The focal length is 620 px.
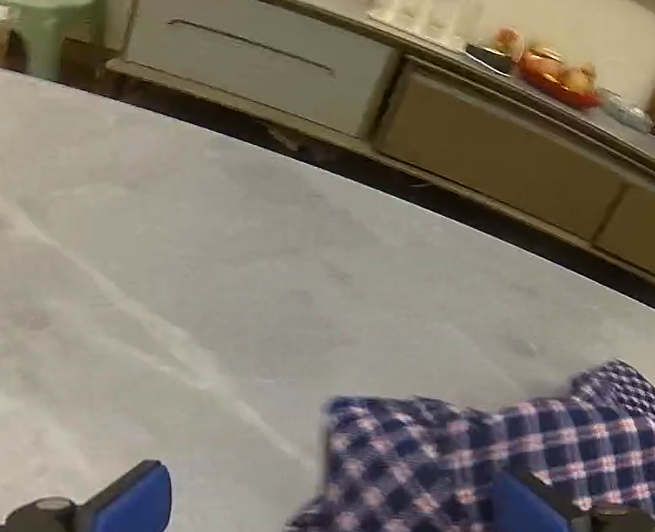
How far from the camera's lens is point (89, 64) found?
160.5 cm

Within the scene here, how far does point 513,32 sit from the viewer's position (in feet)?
4.929

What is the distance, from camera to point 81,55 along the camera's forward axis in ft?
5.245

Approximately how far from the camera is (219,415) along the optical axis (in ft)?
0.830

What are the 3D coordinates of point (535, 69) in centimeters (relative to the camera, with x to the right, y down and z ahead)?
(48.8, -47.7, 137.6)

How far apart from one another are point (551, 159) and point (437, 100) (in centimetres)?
29.3

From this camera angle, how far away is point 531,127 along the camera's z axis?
1.318 metres

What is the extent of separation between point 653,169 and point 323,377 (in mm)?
1337

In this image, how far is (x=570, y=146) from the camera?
132.5cm

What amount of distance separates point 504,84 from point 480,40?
33.3cm

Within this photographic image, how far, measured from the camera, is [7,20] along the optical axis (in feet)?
4.373

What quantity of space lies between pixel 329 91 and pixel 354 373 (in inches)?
45.35

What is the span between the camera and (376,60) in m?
1.313

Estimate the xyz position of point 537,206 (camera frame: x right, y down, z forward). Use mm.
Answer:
(491, -147, 1411)

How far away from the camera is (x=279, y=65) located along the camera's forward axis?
1.345 meters

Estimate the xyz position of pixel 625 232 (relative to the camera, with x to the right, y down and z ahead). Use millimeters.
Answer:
(728, -94, 1407)

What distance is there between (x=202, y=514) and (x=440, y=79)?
1242 millimetres

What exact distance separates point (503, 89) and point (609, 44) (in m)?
0.502
